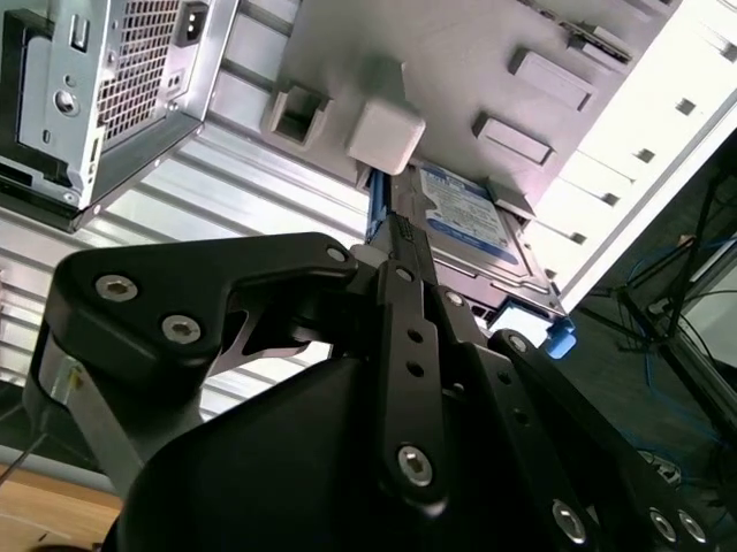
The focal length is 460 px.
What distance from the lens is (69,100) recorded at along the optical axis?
168 mm

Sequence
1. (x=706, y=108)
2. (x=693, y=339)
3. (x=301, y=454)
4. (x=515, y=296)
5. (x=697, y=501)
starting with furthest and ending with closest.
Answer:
(x=697, y=501), (x=693, y=339), (x=706, y=108), (x=515, y=296), (x=301, y=454)

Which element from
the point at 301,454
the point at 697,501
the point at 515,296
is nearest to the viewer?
the point at 301,454

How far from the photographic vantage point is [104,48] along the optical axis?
0.517 ft

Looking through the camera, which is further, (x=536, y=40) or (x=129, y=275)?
(x=536, y=40)

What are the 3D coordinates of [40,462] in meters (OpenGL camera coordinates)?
(-0.614, -0.357, -0.848)

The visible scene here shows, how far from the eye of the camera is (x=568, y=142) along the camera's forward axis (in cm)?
33.0

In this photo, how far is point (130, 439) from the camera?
0.217 feet

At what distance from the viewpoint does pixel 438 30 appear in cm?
29.6

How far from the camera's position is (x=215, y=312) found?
3.14 inches

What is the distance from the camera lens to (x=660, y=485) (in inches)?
3.42

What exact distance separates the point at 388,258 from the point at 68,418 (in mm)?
89

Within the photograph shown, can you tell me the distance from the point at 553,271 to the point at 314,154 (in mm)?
230

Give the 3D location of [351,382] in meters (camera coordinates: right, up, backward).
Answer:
(-0.003, -0.020, -0.085)

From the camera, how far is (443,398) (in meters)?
0.093

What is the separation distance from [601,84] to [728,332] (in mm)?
1356

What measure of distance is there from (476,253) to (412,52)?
15.4cm

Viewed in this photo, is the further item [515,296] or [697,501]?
[697,501]

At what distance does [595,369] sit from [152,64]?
1.632 metres

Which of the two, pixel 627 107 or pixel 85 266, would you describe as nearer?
pixel 85 266

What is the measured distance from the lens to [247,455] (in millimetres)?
62

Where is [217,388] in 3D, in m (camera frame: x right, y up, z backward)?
(-0.160, -0.122, -0.484)

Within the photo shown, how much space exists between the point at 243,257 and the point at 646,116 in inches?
13.47
